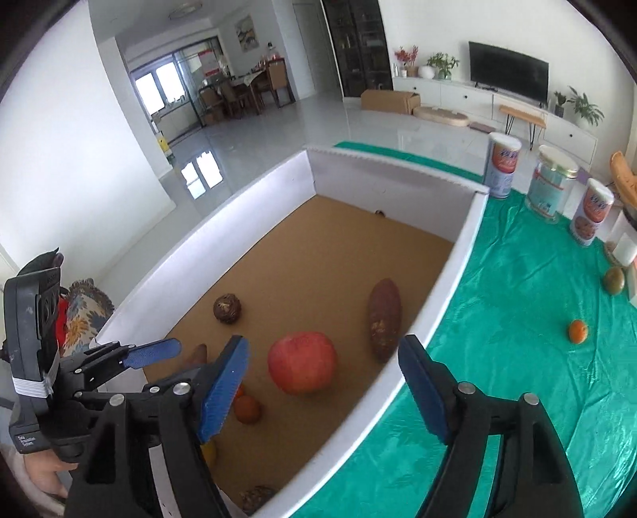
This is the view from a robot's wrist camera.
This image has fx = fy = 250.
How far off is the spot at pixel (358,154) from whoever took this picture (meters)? The range from the camera to the spot at pixel (358,154) is 0.331 m.
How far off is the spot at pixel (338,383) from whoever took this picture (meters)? The range from the camera to the spot at pixel (338,383) is 0.236 m.
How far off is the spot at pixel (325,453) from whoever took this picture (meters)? The range from the camera to the spot at pixel (325,453) is 0.120 m.
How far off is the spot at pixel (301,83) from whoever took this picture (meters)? The range from the camera to the spot at pixel (301,83) is 3.095 m.
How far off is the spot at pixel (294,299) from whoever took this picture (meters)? The range from the camera to the spot at pixel (294,299) is 0.311 m.
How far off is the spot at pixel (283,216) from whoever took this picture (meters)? The range from the camera to the spot at pixel (283,216) is 0.402 m.
